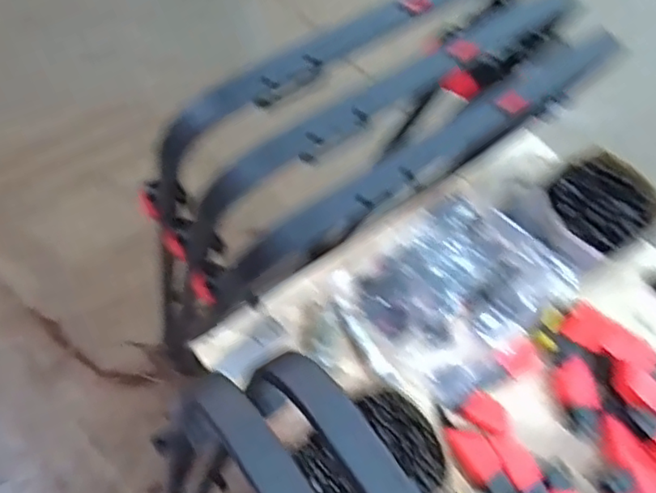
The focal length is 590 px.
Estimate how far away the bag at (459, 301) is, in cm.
75.3
